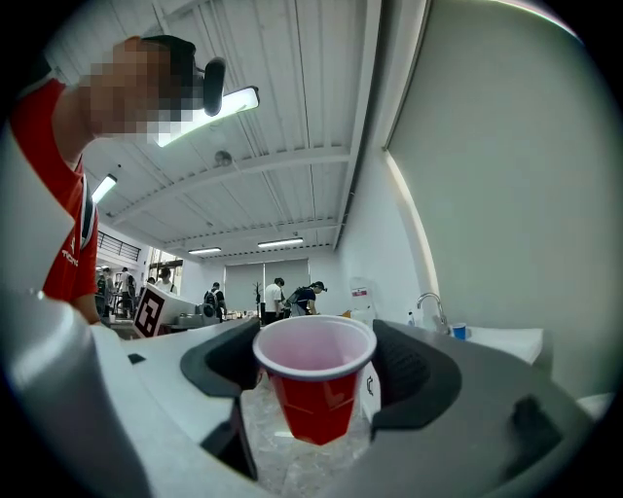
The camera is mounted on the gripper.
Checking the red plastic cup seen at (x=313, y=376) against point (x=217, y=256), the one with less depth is the red plastic cup seen at (x=313, y=376).
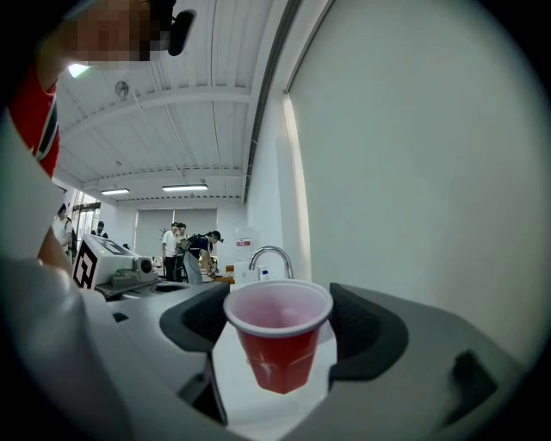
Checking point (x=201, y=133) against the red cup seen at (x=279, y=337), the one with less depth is the red cup seen at (x=279, y=337).
